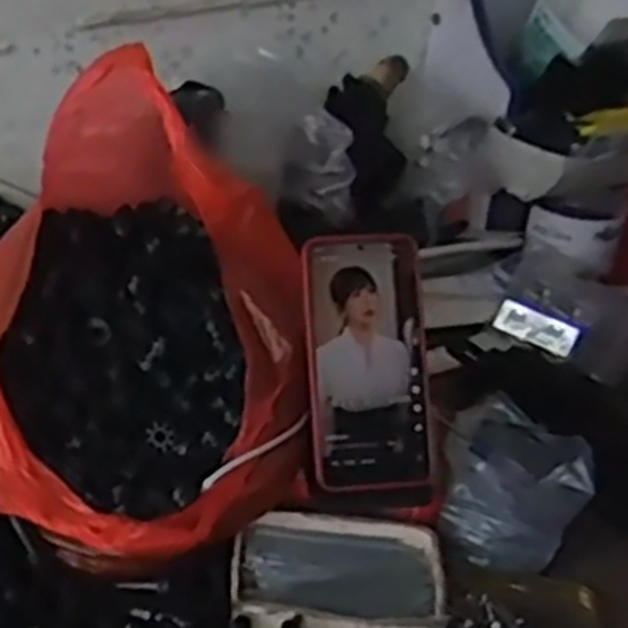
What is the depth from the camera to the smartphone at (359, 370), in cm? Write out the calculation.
Edge pixels: (361, 235), (375, 505)
Actual size across the view ≈ 17.5 cm
Size in the image = √((375 - 361)² + (505 - 235)²) = 270 px
Focal length ≈ 1020 px
Depth = focal length · actual size / size in the image = 1020 · 17.5 / 270 = 66.1 cm
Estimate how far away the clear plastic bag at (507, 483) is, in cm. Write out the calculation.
Edge pixels: (502, 392), (502, 573)
Actual size across the view ≈ 12.5 cm
Size in the image = 573 - 392 = 181 px
Depth = focal length · actual size / size in the image = 1020 · 12.5 / 181 = 70.4 cm
